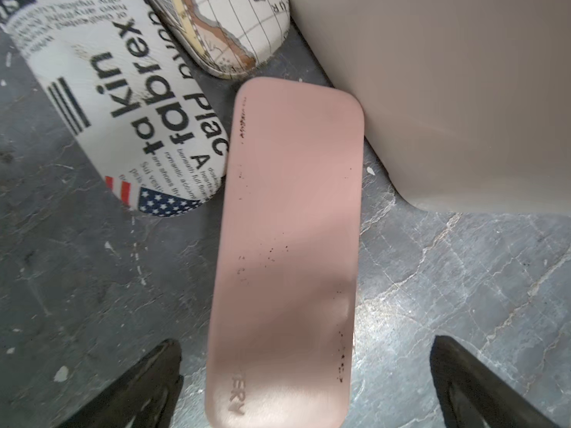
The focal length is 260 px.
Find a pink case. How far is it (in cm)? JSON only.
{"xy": [286, 274], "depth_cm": 12.4}
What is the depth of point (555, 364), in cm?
17.1
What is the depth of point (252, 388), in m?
0.118
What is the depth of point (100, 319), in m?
0.139
